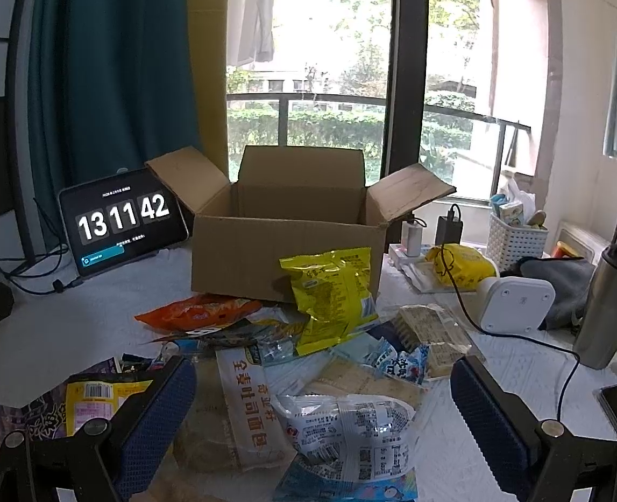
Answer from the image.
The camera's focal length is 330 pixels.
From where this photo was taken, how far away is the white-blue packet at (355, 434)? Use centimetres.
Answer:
Roughly 21 centimetres from the viewpoint.
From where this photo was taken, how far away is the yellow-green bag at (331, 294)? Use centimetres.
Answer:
Roughly 36 centimetres from the viewpoint.
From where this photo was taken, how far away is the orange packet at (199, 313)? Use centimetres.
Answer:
Roughly 37 centimetres from the viewpoint.
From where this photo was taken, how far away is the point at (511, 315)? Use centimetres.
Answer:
Roughly 38 centimetres from the viewpoint.
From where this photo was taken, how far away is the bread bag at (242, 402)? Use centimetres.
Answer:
Roughly 27 centimetres from the viewpoint.
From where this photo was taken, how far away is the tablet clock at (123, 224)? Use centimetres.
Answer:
Roughly 57 centimetres from the viewpoint.
